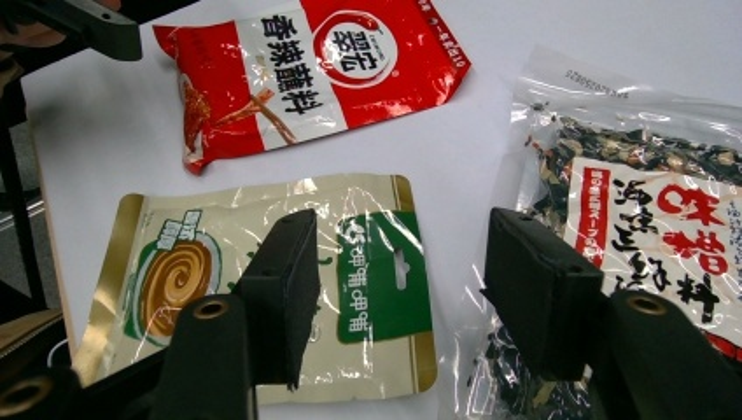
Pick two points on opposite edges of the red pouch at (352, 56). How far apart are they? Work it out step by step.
Actual span ≈ 20.2 cm
Opposite edges: (183, 97), (451, 33)
Span in pixels = √((451 - 183)² + (97 - 33)²) = 276 px
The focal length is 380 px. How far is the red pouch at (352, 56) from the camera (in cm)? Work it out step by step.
Depth = focal length × actual span / span in pixels = 380 × 20.2 / 276 = 27.8 cm
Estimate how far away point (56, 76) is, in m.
0.324
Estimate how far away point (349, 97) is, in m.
0.273
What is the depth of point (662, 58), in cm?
26.5
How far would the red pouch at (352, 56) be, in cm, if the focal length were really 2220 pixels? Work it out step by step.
Depth = focal length × actual span / span in pixels = 2220 × 20.2 / 276 = 162.5 cm
